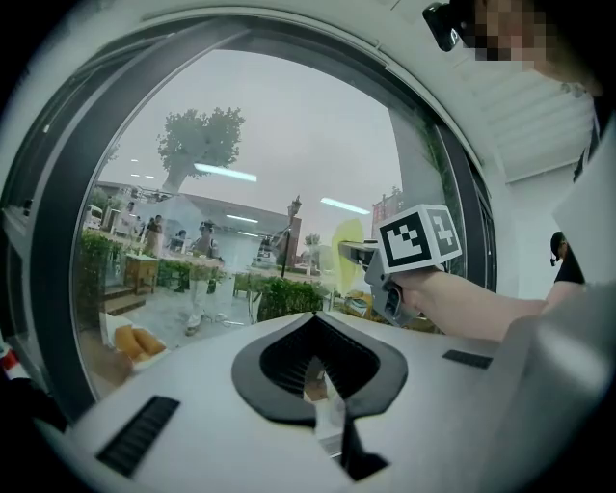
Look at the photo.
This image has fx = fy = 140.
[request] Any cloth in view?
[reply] yep
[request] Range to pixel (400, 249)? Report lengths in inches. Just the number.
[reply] 5.4
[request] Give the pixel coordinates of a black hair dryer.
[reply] black hair dryer not found
